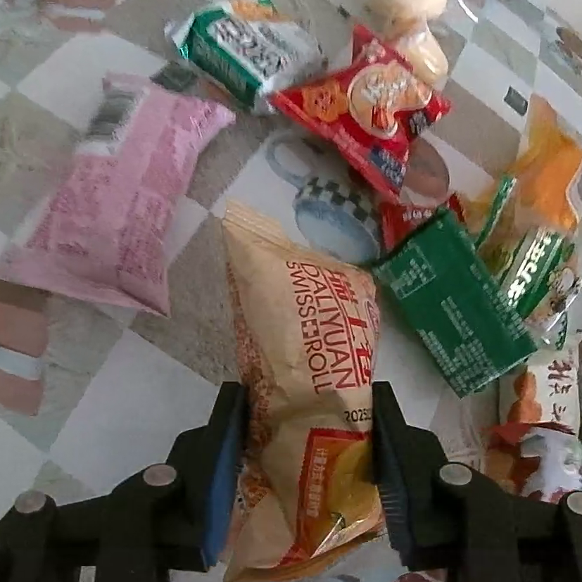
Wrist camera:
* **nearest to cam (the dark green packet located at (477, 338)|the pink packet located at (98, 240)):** the pink packet
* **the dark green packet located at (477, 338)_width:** 4 cm
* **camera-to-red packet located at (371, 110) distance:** 18 cm
